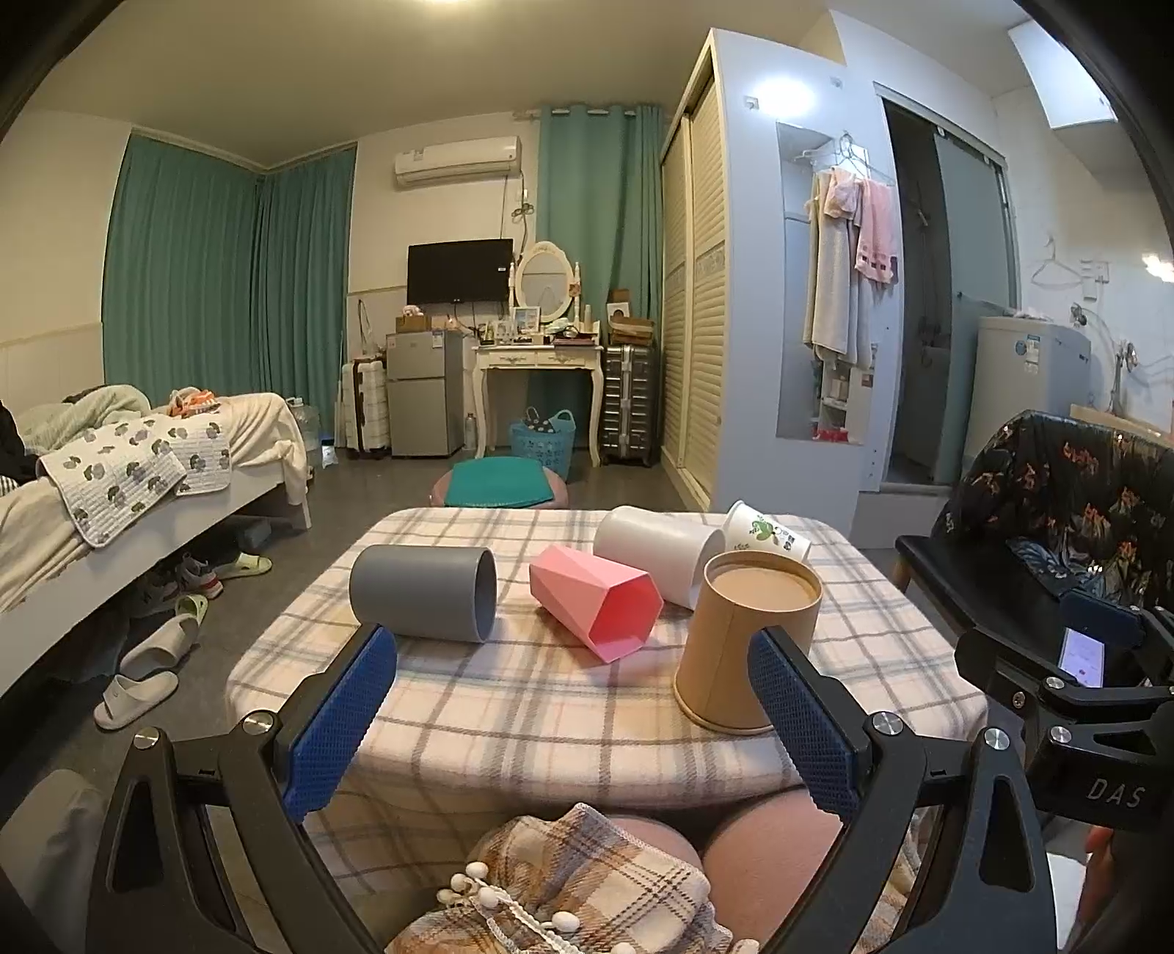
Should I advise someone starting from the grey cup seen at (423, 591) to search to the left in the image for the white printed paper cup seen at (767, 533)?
no

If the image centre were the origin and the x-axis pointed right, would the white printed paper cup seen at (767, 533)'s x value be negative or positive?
positive

